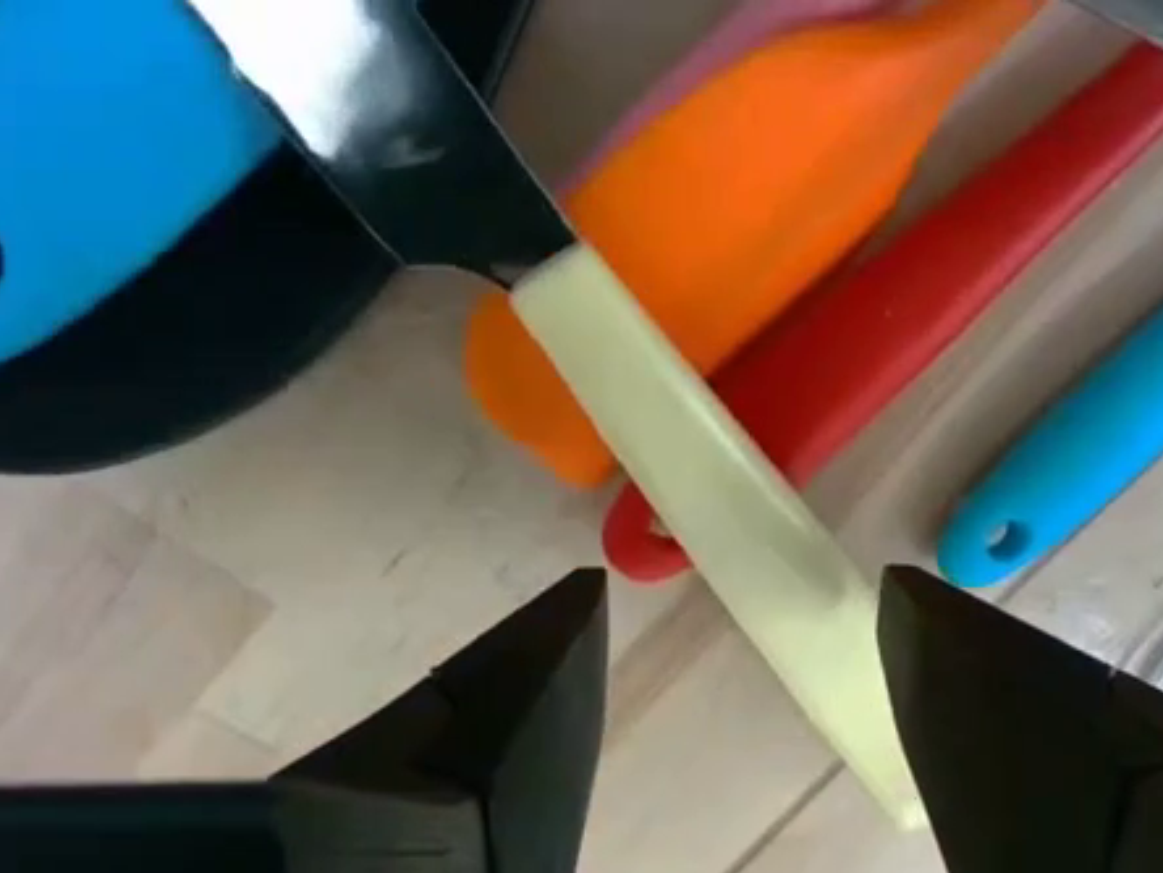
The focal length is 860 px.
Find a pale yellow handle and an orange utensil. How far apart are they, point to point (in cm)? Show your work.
Pale yellow handle: at (800, 599), depth ≈ 10.9 cm
Orange utensil: at (747, 187), depth ≈ 9.9 cm
Difference in the image plane ≈ 5.0 cm
Depth difference = 10.9 - 9.9 = 1.0 cm
Total distance = √(difference in the image plane² + depth difference²) = √(5.0² + 1.0²) = 5.1 cm
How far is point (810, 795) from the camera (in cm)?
14.4
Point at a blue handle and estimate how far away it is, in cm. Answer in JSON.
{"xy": [1153, 384], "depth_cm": 12.3}
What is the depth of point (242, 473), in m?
0.108
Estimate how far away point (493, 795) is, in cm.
6.3
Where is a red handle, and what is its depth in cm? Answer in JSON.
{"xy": [829, 365], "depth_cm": 11.2}
